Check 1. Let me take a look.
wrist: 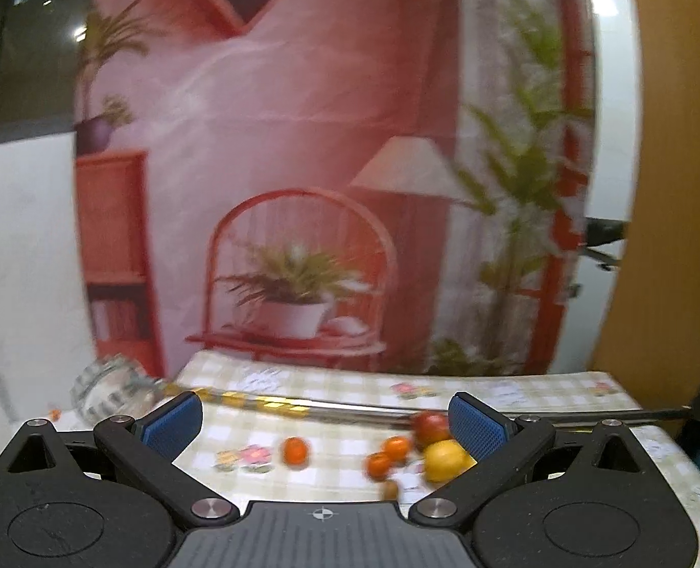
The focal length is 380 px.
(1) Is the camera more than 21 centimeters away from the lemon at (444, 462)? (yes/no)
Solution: Yes
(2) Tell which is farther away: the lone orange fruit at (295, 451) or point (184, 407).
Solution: lone orange fruit at (295, 451)
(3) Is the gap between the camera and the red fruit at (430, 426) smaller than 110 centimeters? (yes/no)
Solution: Yes
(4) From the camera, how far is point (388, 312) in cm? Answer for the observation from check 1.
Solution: 87.8
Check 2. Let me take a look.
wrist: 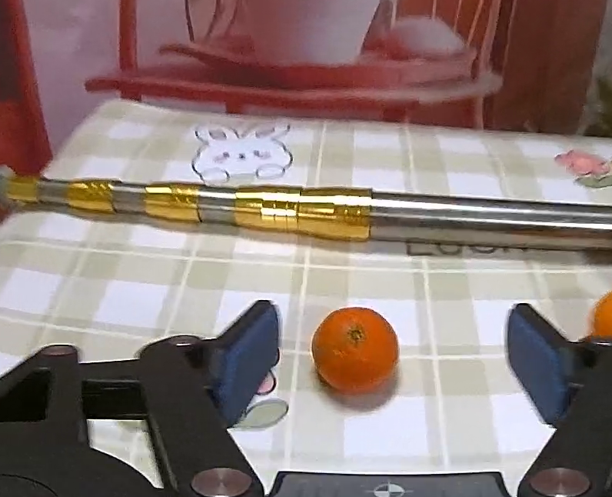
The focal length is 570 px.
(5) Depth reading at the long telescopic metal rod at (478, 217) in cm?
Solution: 31.6
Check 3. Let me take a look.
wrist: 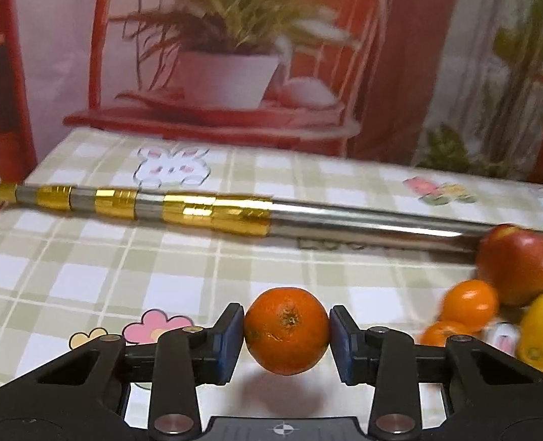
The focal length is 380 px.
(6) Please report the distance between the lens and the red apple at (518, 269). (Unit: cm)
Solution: 21.7
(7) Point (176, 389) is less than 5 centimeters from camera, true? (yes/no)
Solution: No
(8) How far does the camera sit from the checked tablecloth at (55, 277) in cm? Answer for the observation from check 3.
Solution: 22.5
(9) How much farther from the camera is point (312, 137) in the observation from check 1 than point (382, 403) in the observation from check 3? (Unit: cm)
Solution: 66.5
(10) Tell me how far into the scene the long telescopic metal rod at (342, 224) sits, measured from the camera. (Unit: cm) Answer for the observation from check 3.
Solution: 27.3
